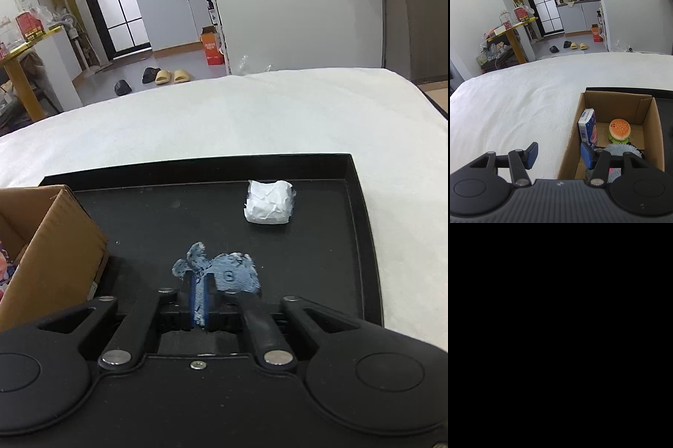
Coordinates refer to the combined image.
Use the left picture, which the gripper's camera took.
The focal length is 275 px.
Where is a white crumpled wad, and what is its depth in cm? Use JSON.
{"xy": [269, 206], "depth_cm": 24.1}
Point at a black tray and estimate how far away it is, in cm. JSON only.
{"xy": [362, 234], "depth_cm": 20.7}
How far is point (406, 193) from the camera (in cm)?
24.2
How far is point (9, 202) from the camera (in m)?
0.255
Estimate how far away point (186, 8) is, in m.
2.036
